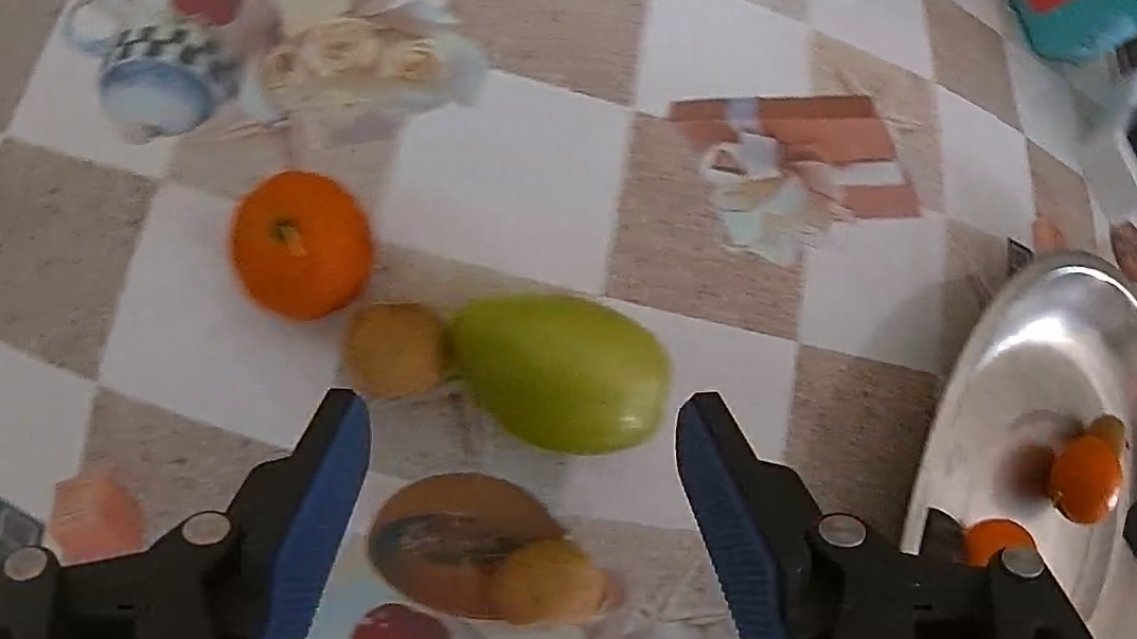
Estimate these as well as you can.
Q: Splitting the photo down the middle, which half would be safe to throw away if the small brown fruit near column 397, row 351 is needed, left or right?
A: right
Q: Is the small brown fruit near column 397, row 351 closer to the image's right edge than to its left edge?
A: no
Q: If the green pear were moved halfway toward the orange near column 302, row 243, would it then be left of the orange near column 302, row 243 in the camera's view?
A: no
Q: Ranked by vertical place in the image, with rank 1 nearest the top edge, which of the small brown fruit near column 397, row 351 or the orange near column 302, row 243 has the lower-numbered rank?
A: the orange
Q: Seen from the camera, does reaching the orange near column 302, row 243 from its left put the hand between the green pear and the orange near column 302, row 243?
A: no
